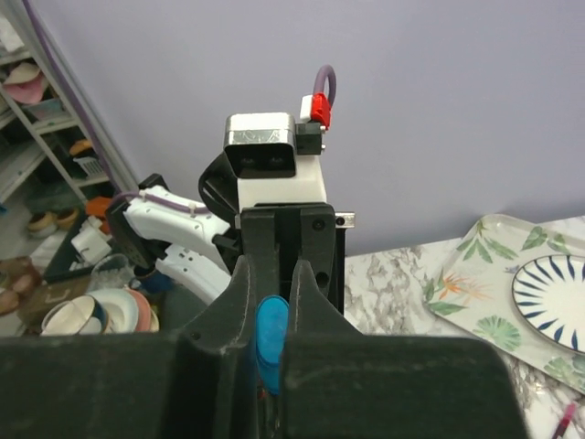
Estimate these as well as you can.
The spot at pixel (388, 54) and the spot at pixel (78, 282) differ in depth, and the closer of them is the spot at pixel (388, 54).
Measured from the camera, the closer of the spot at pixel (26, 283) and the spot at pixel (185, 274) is the spot at pixel (185, 274).
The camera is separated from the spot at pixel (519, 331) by 24 in.
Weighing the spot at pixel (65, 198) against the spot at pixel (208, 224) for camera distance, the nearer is the spot at pixel (208, 224).
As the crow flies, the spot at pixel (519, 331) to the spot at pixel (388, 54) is 20 in.
